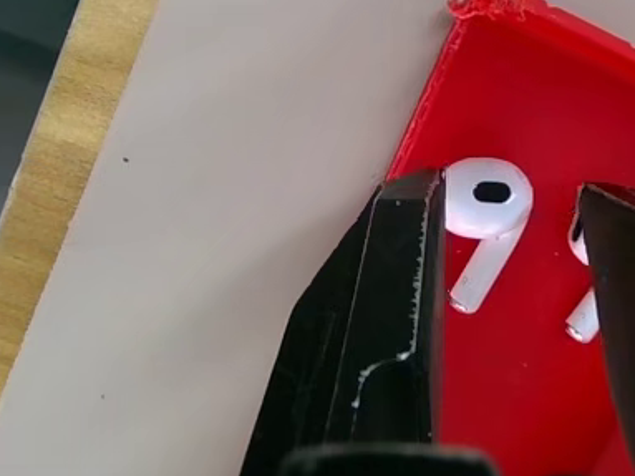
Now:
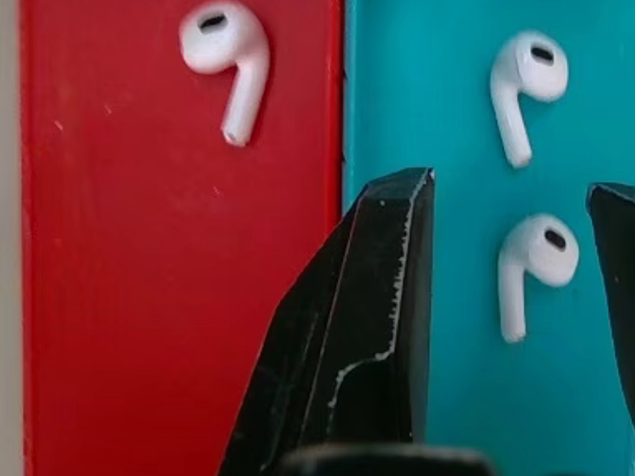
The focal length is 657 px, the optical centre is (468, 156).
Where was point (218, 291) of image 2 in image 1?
[497, 424]
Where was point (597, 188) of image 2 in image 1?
on the gripper
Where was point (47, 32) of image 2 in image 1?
[454, 112]
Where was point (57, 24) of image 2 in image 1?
[468, 108]
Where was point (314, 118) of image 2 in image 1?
out of view
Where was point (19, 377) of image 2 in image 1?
hidden
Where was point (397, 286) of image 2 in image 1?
on the gripper
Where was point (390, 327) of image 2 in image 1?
on the gripper
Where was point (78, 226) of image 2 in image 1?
hidden
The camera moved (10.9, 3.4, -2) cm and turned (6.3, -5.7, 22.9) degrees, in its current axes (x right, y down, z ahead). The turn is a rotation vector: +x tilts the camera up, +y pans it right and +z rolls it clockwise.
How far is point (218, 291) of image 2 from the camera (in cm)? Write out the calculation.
In image 1: (497, 424)
Lens distortion: small
Corrected for the turn = (497, 424) rotated by (-6.3, 5.7, -22.9) degrees = (689, 468)
Disparity in x = 689 - 218 = 471 px
Pixels from centre = 689 - 468 = 221 px
Depth = (focal length * move right - pixels from centre * move ahead) / disparity = (657 * 10.9 - 221 * (-2)) / 471 = (7161.3 - (-442)) / 471 = 7603.3 / 471 = 16.1 cm
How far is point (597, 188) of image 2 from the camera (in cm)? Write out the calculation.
In image 1: it moves with the camera, so can't triangulate
Depth by eye ~ 10.0 cm
